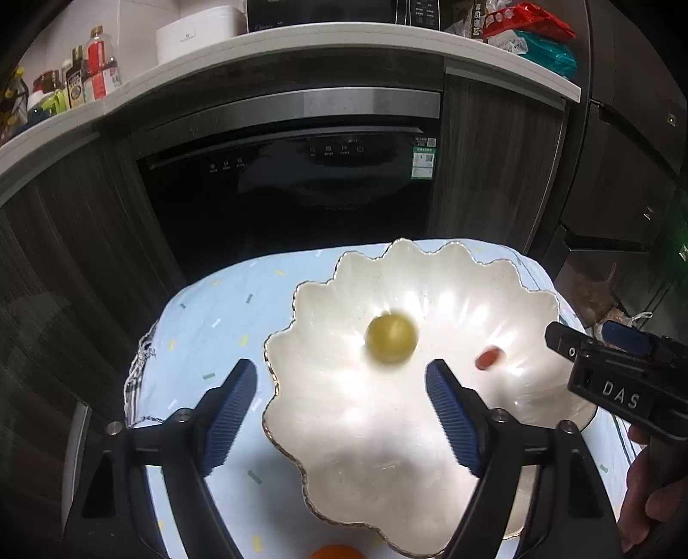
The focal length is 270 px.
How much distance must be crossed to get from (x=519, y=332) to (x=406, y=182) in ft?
1.15

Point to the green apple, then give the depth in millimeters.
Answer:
(391, 338), 222 millimeters

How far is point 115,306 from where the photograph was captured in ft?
1.22

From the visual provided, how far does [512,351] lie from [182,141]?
593 mm

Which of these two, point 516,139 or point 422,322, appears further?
point 516,139

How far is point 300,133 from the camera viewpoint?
0.39m

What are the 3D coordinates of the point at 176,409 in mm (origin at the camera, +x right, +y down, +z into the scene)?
(-167, 118, 211)

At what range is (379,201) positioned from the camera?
19.46 inches

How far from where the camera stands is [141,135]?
326 mm

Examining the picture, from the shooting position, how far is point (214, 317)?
0.30m

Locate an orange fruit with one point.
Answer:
(333, 551)

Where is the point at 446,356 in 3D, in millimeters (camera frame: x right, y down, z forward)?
(106, 64, 245)

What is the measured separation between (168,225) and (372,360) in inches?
20.42

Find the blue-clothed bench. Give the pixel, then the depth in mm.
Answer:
(215, 309), 307 mm

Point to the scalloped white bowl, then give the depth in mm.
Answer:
(533, 301), 223 mm

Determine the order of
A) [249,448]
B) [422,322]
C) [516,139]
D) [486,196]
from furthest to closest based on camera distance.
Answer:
[486,196] > [516,139] > [422,322] > [249,448]

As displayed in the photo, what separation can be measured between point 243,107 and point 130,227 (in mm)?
342

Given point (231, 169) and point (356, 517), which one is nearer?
point (356, 517)

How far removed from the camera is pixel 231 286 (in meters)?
0.34

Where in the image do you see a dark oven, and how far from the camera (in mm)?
(293, 181), 453 mm

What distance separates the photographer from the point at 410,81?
32.3 centimetres

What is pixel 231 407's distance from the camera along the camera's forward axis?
8.4 cm
